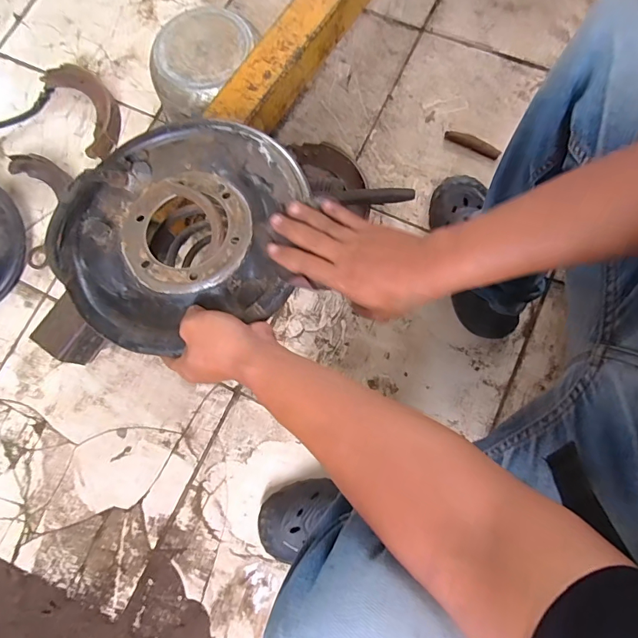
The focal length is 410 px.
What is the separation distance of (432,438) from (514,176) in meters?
0.358

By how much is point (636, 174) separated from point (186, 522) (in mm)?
718

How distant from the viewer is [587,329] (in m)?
0.383

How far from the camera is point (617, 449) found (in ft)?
1.026

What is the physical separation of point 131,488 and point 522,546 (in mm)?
645

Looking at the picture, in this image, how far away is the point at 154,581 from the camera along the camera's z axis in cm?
66.2

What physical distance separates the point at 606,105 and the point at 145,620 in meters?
0.882

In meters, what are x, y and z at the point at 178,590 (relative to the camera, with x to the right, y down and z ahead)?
(-0.223, 0.428, 0.654)

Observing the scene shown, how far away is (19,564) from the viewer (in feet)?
2.175

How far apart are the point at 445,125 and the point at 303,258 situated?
1.855ft

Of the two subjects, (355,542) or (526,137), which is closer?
(355,542)

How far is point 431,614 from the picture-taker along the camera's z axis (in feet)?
0.739

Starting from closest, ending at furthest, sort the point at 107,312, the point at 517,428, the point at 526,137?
1. the point at 517,428
2. the point at 107,312
3. the point at 526,137

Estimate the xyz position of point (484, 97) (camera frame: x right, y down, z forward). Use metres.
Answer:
(0.322, -0.431, 0.805)

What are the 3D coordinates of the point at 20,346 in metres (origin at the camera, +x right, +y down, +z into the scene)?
(-0.534, 0.050, 0.741)

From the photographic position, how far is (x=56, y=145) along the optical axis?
0.813m

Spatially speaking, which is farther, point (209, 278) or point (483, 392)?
point (483, 392)

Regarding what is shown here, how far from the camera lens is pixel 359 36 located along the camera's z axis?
2.742ft

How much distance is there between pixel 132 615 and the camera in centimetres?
64.7

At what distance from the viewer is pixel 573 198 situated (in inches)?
11.65

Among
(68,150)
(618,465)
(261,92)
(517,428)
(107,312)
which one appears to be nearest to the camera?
(618,465)

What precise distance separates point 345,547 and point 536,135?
438 millimetres

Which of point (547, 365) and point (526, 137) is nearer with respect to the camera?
point (526, 137)
